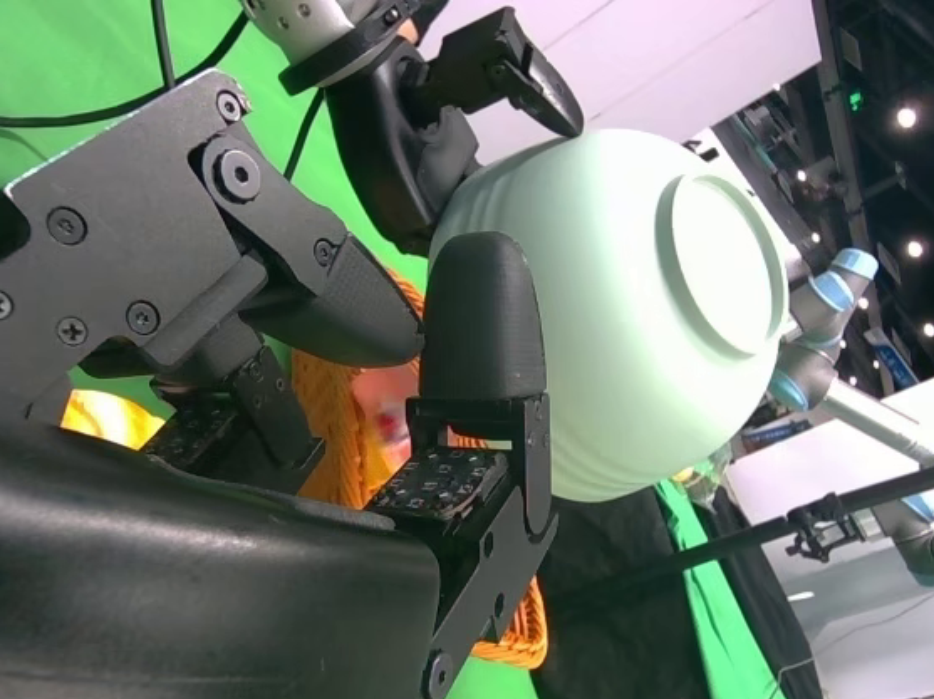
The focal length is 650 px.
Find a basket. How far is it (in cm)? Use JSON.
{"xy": [347, 409], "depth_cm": 37.2}
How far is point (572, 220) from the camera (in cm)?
27.6
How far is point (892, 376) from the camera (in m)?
5.257
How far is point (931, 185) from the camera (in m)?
4.972
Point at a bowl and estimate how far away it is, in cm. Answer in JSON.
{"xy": [641, 300], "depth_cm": 27.0}
